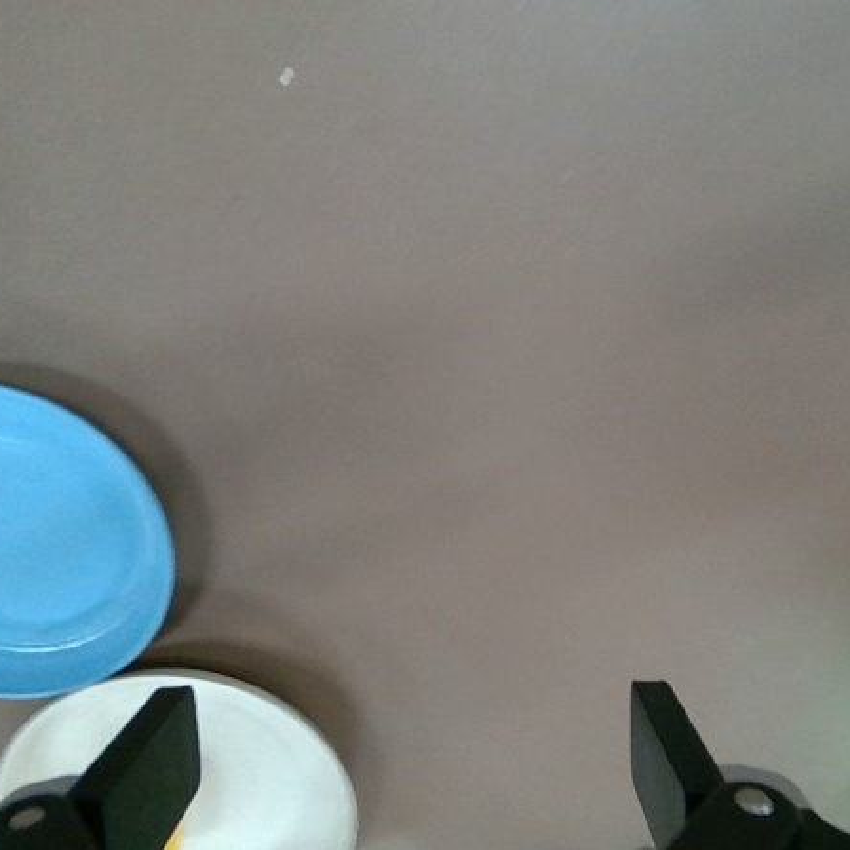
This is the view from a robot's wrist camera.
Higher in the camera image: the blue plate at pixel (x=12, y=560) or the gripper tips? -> The blue plate at pixel (x=12, y=560).
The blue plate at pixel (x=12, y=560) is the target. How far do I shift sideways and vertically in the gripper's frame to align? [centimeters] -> left: 25.3, then down: 4.8
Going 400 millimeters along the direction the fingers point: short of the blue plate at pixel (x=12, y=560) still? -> No.
